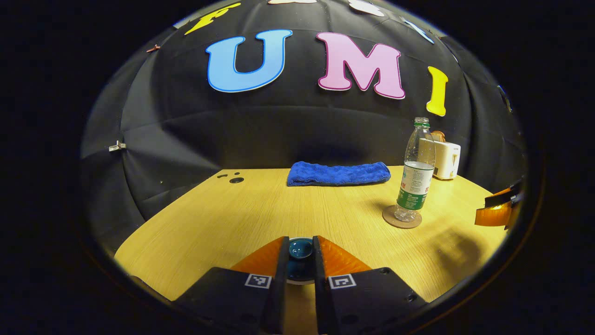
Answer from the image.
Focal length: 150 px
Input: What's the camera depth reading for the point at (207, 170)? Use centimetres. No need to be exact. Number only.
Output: 57
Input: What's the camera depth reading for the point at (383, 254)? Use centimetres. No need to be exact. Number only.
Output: 16
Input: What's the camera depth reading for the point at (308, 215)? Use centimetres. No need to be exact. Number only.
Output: 30
